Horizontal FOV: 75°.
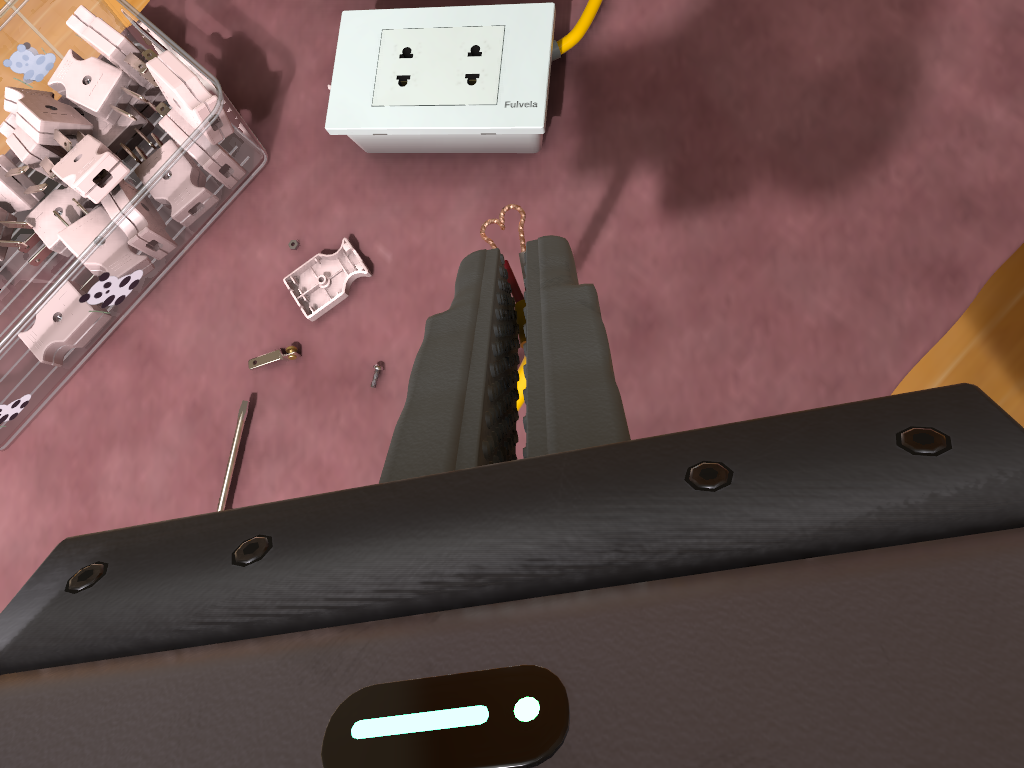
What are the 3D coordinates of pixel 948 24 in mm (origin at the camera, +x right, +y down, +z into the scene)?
(231, -190, 354)

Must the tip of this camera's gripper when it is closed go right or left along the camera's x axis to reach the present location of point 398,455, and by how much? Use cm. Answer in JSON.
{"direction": "left", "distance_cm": 2.0}

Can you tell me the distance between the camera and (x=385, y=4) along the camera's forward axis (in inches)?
16.30

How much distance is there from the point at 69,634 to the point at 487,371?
0.07m

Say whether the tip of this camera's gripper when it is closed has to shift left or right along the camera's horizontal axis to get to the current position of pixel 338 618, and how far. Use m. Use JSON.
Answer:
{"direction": "left", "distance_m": 0.020}

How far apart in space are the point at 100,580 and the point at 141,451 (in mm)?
353

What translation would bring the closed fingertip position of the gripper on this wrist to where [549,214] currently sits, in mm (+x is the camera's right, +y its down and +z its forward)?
(18, -67, 188)

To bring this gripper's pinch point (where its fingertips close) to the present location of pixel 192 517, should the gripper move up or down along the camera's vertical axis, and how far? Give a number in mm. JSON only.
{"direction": "down", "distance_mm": 44}

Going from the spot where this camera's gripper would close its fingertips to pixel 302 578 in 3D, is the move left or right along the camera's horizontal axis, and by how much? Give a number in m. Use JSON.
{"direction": "left", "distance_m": 0.024}

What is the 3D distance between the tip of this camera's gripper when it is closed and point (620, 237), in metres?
0.19

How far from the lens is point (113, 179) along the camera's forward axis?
0.37 metres

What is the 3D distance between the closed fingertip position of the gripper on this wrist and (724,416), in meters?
0.19

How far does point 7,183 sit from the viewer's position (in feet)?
1.29

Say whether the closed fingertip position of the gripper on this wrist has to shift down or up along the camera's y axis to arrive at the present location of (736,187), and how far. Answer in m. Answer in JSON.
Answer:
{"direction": "up", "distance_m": 0.077}

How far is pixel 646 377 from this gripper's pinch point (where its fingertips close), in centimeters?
17.8

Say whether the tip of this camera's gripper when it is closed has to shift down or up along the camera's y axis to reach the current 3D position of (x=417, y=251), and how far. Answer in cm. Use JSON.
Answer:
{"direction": "up", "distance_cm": 4.8}

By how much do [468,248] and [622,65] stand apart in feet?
0.45

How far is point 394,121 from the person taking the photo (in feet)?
1.16

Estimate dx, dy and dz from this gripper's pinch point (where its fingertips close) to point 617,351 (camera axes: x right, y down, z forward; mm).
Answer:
(53, 10, 168)

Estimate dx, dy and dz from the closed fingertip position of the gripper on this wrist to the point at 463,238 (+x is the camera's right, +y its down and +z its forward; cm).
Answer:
(-3.0, -5.5, 19.4)
